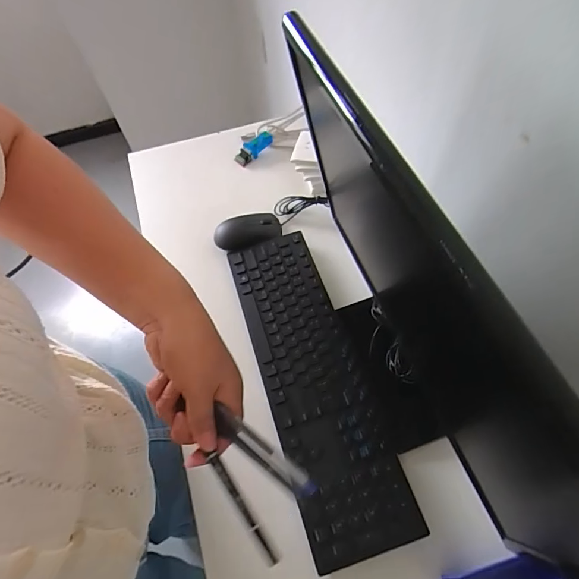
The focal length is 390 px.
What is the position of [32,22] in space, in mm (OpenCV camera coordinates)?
(-781, -812, 1193)

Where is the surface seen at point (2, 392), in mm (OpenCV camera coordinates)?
(-133, 48, 182)

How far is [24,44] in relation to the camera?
130.5 cm

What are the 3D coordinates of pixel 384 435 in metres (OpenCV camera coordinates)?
(0.114, 0.176, 0.472)

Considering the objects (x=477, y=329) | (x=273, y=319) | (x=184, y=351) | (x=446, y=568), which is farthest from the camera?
(x=273, y=319)

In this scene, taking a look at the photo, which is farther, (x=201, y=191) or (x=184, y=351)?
(x=201, y=191)

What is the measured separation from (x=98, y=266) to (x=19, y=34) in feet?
4.729

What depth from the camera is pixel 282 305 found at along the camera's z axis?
22.68 inches

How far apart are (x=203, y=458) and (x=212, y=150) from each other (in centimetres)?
63.4

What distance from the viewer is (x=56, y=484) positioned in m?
0.229

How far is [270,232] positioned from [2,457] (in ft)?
1.659

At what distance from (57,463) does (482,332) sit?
1.441ft

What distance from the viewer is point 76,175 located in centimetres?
32.3

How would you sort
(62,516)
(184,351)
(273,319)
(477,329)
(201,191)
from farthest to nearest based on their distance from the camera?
(201,191) > (273,319) > (477,329) > (184,351) > (62,516)

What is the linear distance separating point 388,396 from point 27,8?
1462 millimetres

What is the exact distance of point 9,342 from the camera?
0.632ft

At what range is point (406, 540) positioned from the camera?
0.419m

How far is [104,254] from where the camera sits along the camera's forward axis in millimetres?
321

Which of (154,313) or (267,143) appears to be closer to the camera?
(154,313)

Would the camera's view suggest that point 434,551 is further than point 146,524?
Yes

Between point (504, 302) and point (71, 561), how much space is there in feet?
1.557

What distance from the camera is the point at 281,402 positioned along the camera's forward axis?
1.658ft

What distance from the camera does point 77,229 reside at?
320 mm
